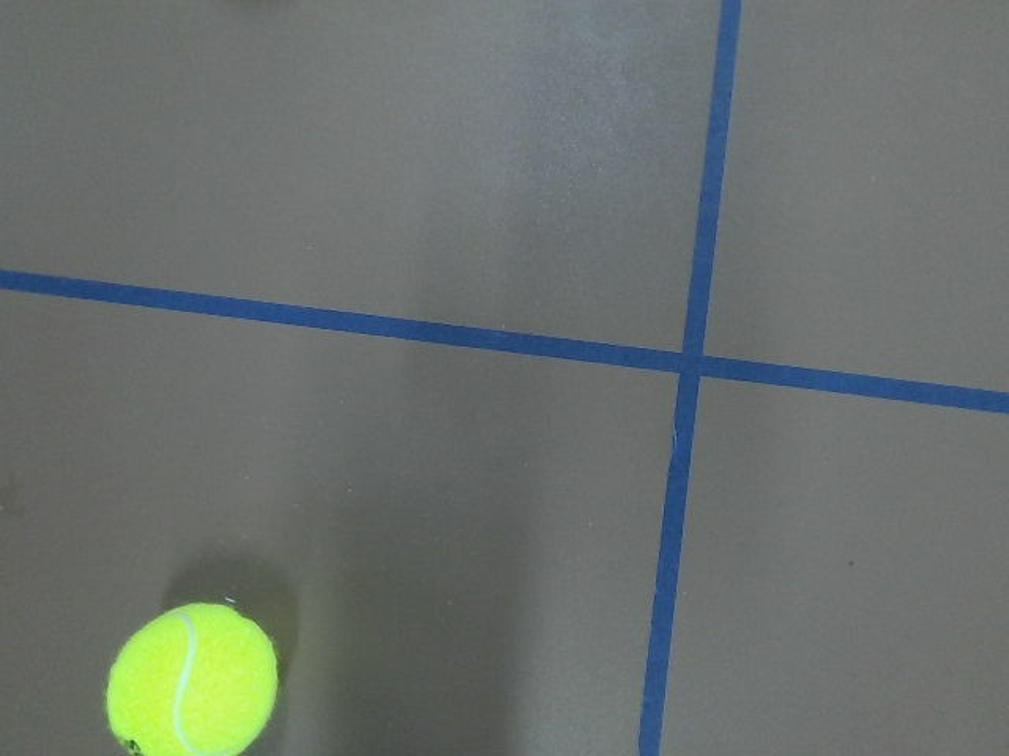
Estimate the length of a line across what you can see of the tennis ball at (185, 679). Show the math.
Real size ≈ 6.7 cm
Edge pixels: (109, 679), (276, 679)
Size in pixels = 276 - 109 = 167 px
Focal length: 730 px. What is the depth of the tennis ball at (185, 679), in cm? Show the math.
Depth = focal length × real size / size in pixels = 730 × 6.7 / 167 = 29.3 cm
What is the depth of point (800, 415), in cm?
35.0
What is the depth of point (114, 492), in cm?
36.5
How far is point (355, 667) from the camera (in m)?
0.35
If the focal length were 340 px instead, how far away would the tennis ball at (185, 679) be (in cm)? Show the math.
Depth = focal length × real size / size in pixels = 340 × 6.7 / 167 = 13.6 cm
